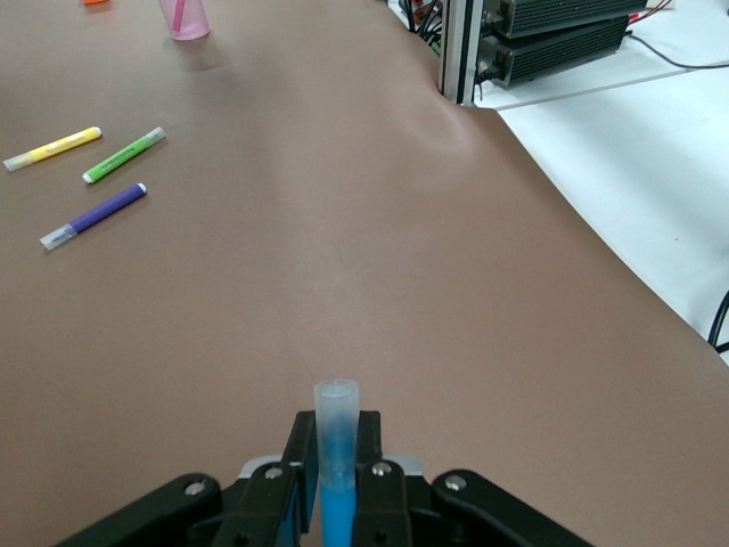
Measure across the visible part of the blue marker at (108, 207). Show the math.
Physical span ≈ 12.8 cm
Endpoints: (45, 244), (144, 187)
Span in the image = √((144 − 45)² + (244 − 187)²) = 114 px
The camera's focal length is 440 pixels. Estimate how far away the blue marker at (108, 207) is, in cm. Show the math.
Distance from the camera = focal length × physical span / span in the image = 440 × 12.8 / 114 = 49.4 cm
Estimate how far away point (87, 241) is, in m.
0.51
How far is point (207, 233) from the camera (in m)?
0.51
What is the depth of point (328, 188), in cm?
54.2
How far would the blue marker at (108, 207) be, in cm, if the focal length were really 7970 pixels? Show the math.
Distance from the camera = focal length × physical span / span in the image = 7970 × 12.8 / 114 = 894.9 cm
